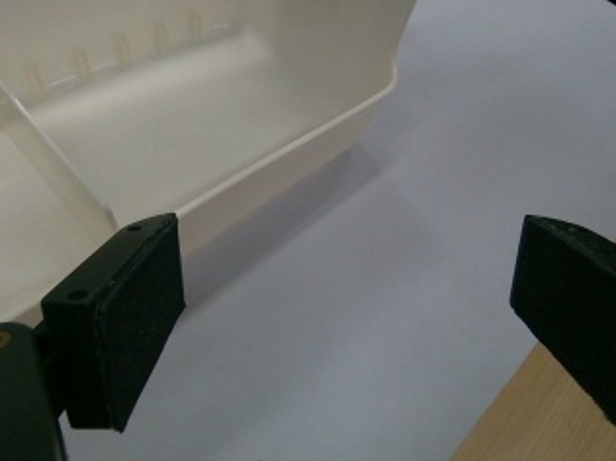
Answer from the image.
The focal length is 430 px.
the depth at the spot at pixel x=264, y=221? I need it in inches. A rough figure will do. Answer: Maybe 9 inches.
Where along the depth axis is the spot at pixel x=480, y=282, counting from the camera? I need it in inches. A rough figure will do. Answer: Around 9 inches.
Which has the larger depth value, the spot at pixel x=439, y=165 or the spot at pixel x=331, y=405? Answer: Probably the spot at pixel x=439, y=165.
From the viewpoint of this shot, is the spot at pixel x=366, y=436 under 4 inches away? Answer: No.
